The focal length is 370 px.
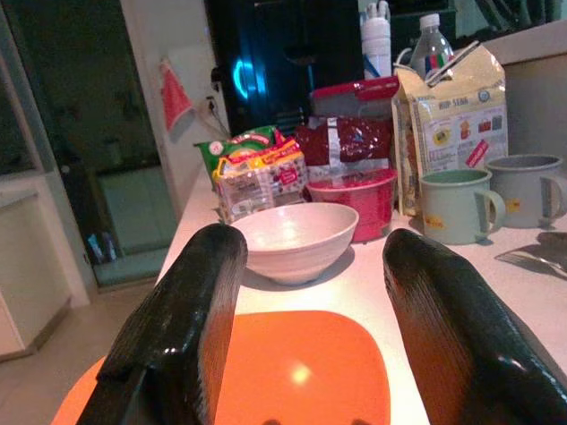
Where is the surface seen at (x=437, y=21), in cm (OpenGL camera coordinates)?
(23.9, 29.6, -56.0)

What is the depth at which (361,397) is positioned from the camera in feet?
0.77

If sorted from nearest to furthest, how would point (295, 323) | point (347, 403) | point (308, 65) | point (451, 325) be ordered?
point (451, 325)
point (347, 403)
point (295, 323)
point (308, 65)

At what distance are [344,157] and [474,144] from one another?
0.598ft

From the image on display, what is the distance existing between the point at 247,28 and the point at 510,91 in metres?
0.44

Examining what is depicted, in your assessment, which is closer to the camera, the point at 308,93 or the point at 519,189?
the point at 519,189

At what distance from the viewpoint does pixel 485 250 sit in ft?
1.36

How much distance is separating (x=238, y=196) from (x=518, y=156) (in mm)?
394

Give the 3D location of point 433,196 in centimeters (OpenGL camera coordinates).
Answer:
(18.1, 1.9, -44.1)

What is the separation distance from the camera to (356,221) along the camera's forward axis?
1.295 feet

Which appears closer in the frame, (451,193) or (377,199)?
(451,193)

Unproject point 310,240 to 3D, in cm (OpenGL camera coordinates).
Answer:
(3.4, -3.5, -46.6)

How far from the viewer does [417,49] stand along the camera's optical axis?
57.6 centimetres

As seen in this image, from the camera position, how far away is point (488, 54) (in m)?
0.51

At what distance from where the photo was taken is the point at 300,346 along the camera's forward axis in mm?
291

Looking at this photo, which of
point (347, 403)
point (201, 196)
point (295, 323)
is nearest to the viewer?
point (347, 403)

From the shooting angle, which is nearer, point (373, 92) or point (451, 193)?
point (451, 193)

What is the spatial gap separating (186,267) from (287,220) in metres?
0.41

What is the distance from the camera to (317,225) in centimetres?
46.9

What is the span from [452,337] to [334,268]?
0.38 metres

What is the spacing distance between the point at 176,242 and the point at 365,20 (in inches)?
21.24

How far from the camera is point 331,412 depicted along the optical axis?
230 millimetres

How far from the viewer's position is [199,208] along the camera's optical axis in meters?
0.81
